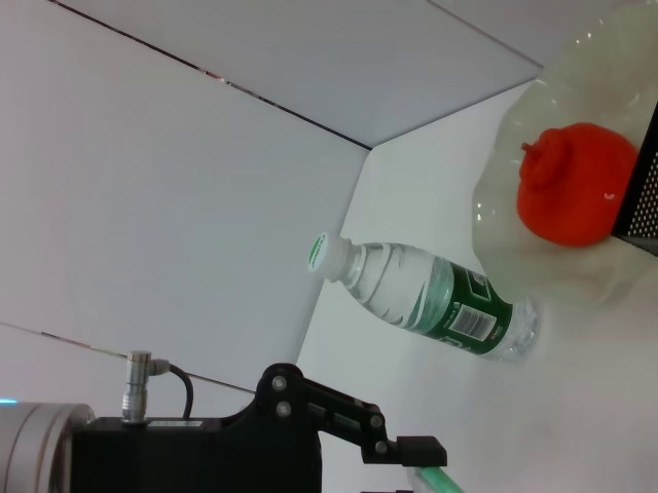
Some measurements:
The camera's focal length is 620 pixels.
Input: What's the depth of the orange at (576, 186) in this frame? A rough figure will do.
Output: I'd say 42 centimetres.
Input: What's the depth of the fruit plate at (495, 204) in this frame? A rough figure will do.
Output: I'd say 50 centimetres.
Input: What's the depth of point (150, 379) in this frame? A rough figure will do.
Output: I'd say 85 centimetres.
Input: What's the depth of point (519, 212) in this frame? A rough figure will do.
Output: I'd say 46 centimetres.
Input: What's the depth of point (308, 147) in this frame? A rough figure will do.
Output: I'd say 93 centimetres.
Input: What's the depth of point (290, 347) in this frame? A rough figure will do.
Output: I'd say 92 centimetres.
